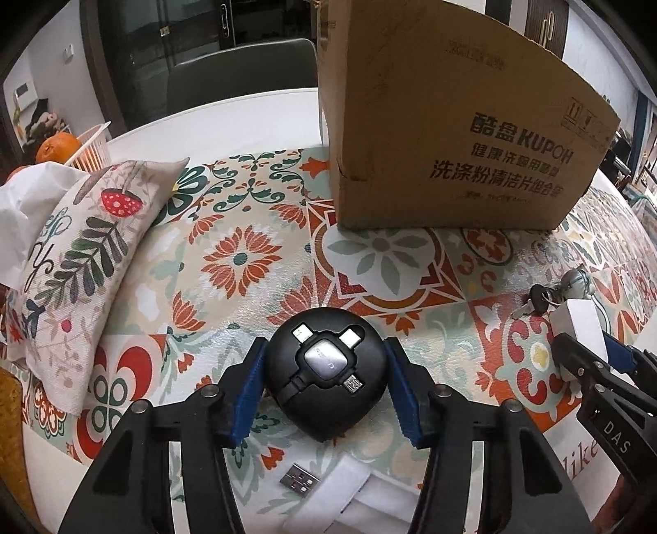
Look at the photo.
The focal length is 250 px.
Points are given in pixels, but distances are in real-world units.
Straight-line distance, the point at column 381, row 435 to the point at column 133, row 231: 201 millimetres.
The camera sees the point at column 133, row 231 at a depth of 141 millimetres.
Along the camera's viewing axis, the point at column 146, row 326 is 129 millimetres out.
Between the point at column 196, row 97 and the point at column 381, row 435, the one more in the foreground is the point at column 381, row 435.
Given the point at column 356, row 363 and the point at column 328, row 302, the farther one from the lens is the point at column 328, row 302.
